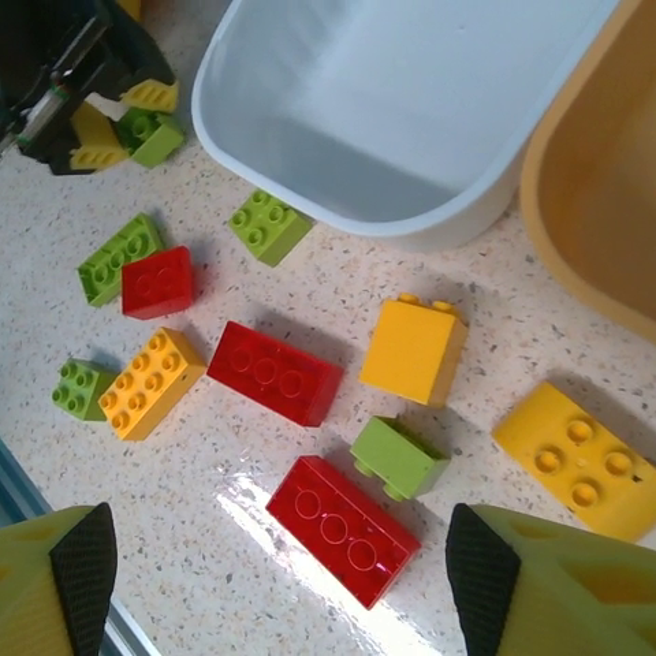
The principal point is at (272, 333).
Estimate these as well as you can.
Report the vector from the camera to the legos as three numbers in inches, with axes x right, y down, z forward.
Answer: (0.1, 0.8, 10.3)
